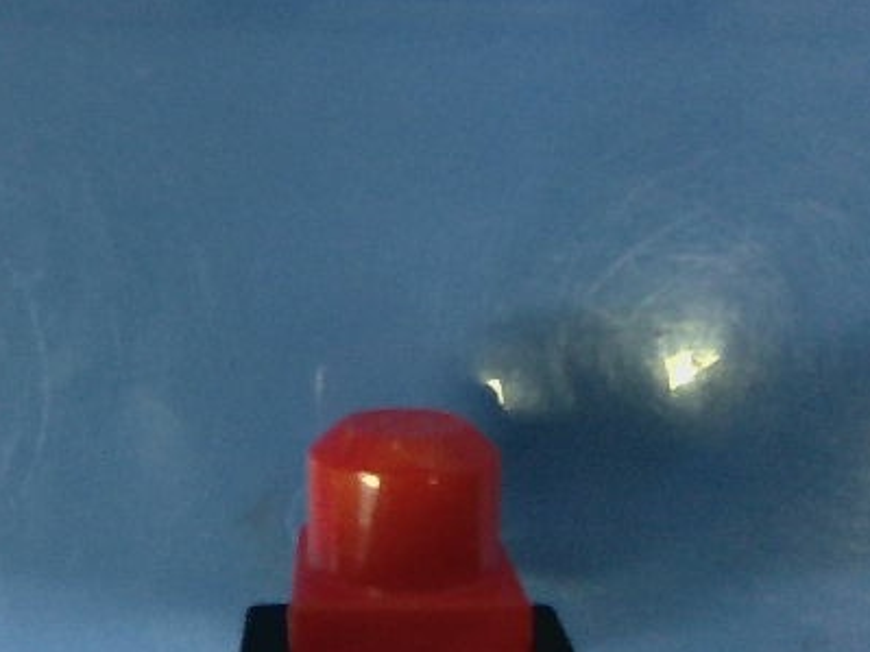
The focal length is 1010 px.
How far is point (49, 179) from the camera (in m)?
0.172
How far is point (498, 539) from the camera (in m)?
0.145
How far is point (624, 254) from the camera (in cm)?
17.4
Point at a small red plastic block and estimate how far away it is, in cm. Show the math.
Pixel: (406, 609)
Opposite edges: (291, 612), (530, 612)
Size in pixels = 530 − 291 = 239 px
Actual size ≈ 3.2 cm
Distance from the camera = focal length × actual size ÷ size in pixels = 1010 × 3.2 ÷ 239 = 13.5 cm
